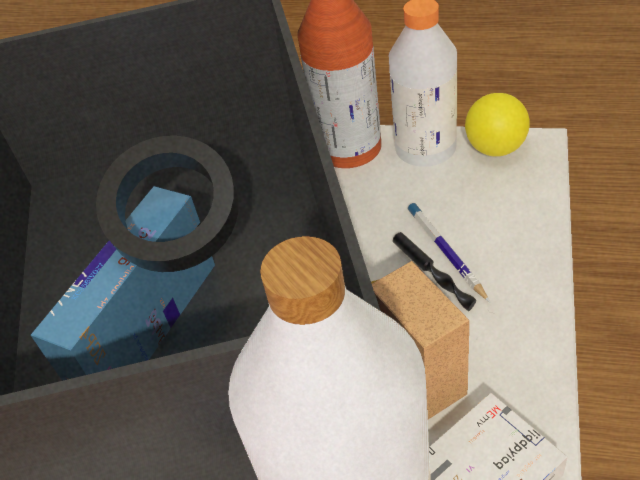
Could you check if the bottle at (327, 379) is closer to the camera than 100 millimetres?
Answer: No
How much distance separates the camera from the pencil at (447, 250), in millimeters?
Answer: Around 678 millimetres
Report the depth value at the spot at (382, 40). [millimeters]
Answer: Around 2216 millimetres
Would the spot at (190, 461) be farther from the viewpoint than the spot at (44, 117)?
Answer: No
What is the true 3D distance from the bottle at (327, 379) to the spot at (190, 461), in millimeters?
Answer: Around 252 millimetres
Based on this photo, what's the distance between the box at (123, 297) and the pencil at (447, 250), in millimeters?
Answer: Around 278 millimetres
